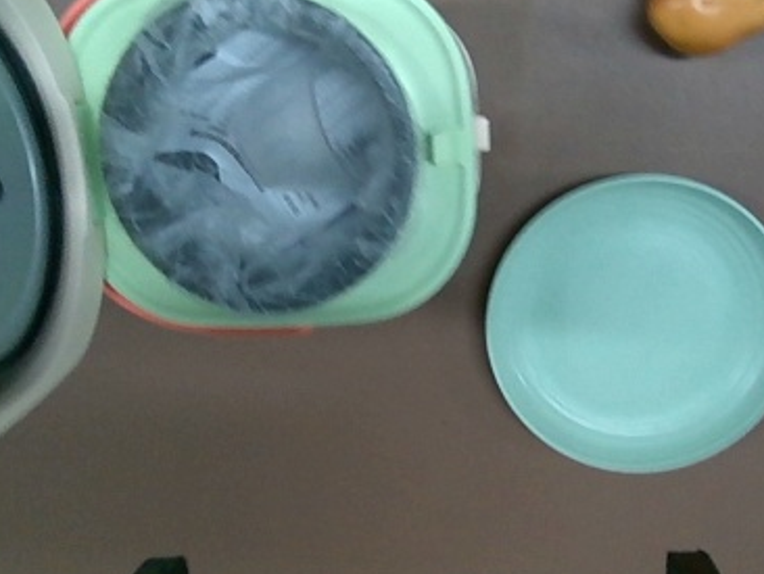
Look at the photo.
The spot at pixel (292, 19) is 0.185 m above the work surface.
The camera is 0.519 m above the work surface.
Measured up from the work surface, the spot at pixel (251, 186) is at 0.186 m.
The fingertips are 0.380 m off the work surface.
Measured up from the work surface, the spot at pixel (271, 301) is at 0.182 m.
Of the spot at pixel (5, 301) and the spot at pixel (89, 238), the spot at pixel (89, 238) is lower.
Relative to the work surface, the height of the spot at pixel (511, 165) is 0.000 m.
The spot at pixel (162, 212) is 0.187 m above the work surface.
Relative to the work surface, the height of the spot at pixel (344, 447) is 0.000 m.
